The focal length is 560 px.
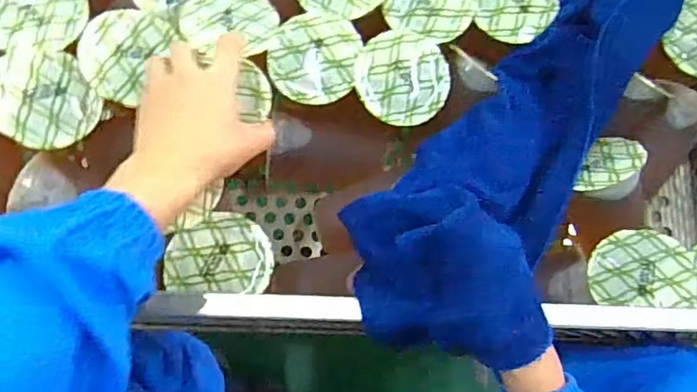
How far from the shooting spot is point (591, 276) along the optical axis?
0.485 meters

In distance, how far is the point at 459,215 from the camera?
439mm

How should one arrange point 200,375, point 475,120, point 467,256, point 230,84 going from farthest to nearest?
1. point 200,375
2. point 475,120
3. point 230,84
4. point 467,256

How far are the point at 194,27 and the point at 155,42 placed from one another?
3.9 centimetres

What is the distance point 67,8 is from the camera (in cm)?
56.7

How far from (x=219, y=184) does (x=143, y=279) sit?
0.150 m

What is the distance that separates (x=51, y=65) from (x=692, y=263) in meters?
0.605

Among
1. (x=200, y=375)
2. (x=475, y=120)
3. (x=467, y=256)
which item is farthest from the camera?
(x=200, y=375)

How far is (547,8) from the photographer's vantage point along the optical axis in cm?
56.1

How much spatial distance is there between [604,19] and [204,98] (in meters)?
0.389

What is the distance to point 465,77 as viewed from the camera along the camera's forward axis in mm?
555

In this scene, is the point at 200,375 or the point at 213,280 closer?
the point at 213,280

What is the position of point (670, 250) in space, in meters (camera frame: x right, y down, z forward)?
(0.285, 0.048, 0.475)

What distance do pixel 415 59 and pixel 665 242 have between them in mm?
284

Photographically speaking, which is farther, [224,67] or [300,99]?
[300,99]

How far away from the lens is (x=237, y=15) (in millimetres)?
561

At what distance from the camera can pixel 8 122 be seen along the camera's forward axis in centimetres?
52.7

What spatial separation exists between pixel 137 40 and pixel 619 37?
462 millimetres

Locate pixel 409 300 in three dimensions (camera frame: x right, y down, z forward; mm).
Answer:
(48, 82, 435)

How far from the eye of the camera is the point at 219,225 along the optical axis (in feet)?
1.636

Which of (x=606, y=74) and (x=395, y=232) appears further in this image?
(x=606, y=74)

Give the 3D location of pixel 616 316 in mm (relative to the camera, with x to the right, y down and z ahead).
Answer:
(237, 107, 477)

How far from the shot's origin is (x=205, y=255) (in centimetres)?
49.1
